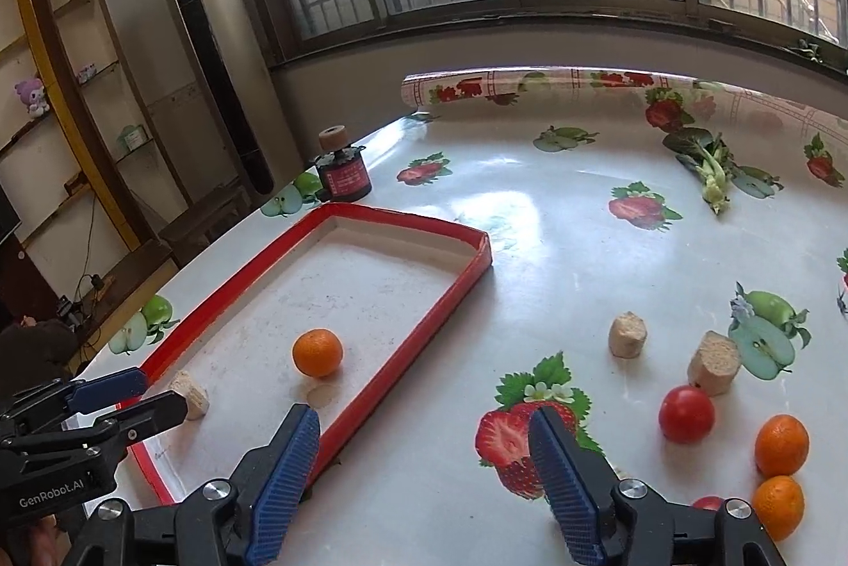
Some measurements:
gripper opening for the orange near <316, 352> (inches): 1.4
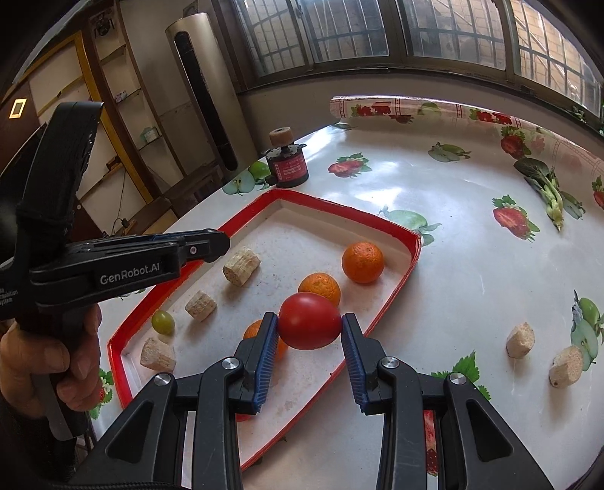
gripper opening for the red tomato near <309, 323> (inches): 1.3
